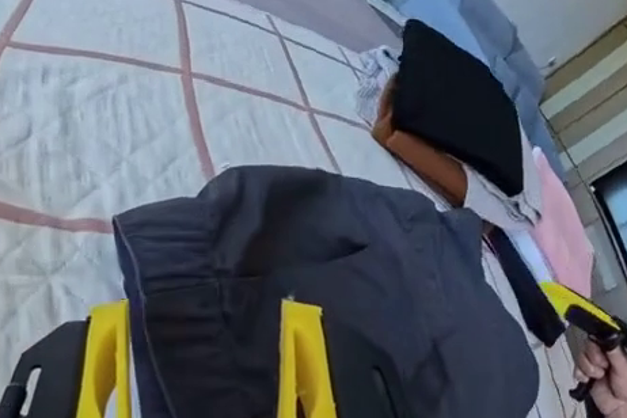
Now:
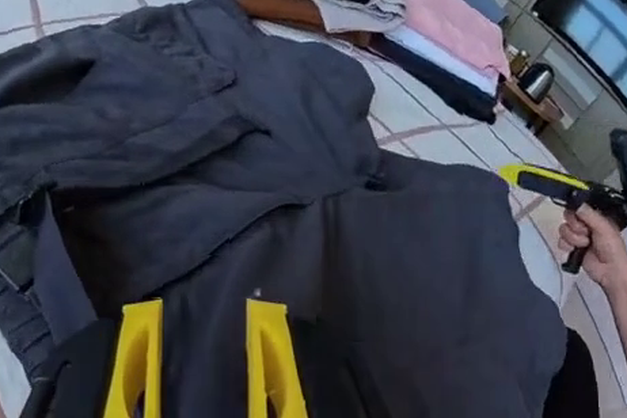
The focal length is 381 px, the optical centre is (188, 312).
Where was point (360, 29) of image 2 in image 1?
[489, 219]
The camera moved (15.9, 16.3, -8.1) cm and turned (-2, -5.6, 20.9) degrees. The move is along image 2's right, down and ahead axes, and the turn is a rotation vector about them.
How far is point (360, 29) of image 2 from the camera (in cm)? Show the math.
Same point in image 1: (489, 219)
Lens distortion: too large to triangulate
Depth by eye ≈ 55.1 cm
